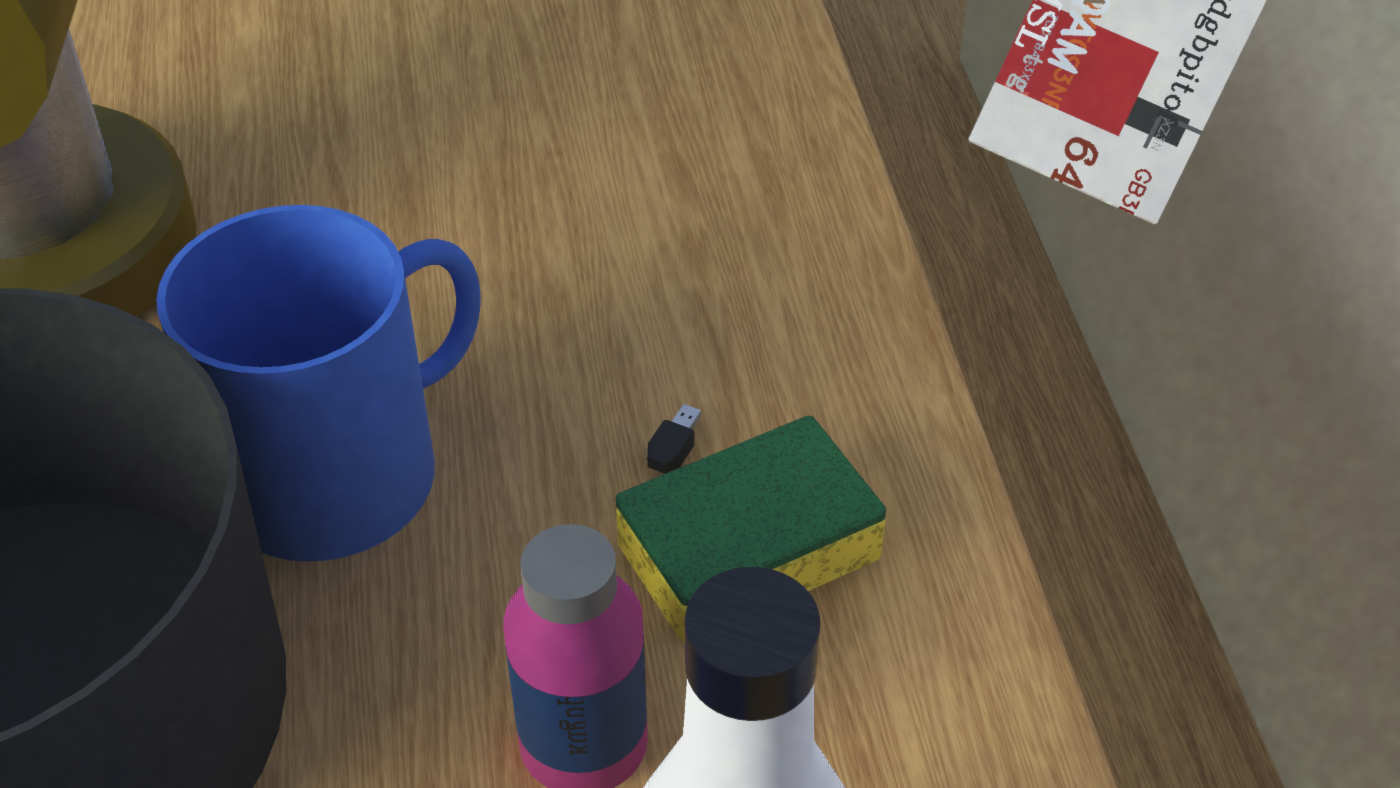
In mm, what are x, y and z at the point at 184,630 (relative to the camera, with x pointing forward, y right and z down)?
(556, -157, 72)

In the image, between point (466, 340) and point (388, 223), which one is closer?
point (466, 340)

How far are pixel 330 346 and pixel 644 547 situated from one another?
0.535 feet

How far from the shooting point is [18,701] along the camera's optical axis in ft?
2.160

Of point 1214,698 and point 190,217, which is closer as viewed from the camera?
point 190,217

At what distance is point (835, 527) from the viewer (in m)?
0.679

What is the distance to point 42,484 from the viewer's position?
0.714 metres

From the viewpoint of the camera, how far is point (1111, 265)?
1561 millimetres

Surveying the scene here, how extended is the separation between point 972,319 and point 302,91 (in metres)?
0.887

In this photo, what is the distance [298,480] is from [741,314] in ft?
0.721

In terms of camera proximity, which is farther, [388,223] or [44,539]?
[388,223]

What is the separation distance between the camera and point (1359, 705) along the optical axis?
120.0 centimetres

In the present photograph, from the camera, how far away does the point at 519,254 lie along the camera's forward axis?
2.713 ft

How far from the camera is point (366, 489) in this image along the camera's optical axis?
68.8cm

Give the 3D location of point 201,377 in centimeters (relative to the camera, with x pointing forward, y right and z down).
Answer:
(61.5, -16.8, -0.6)

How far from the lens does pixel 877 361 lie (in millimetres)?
781

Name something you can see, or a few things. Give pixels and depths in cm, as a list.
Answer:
- plug (673, 440): 73.6 cm
- sponge (751, 517): 68.2 cm

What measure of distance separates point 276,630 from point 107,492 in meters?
0.111
